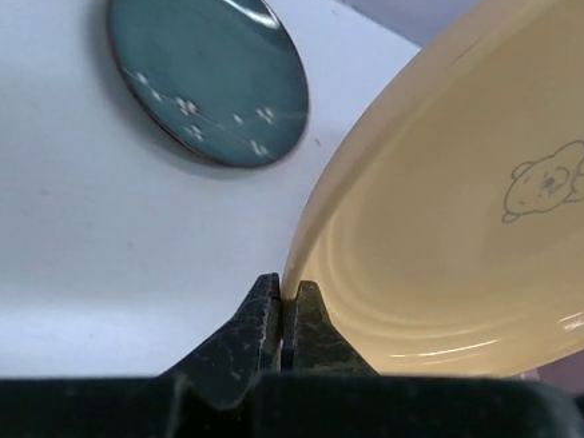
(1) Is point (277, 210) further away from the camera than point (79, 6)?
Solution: Yep.
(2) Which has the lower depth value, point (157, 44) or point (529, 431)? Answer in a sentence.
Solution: Point (529, 431) is in front.
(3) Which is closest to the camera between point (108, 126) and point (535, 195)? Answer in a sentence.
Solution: It looks like point (535, 195) is nearer.
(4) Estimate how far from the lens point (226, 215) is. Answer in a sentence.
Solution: It's roughly 45.9 cm from the lens.
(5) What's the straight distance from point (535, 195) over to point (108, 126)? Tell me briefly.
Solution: Approximately 33.5 cm.
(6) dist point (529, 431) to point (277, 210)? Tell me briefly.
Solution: Close to 47.0 cm.
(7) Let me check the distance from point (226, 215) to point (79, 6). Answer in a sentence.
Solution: I'd say 20.5 cm.
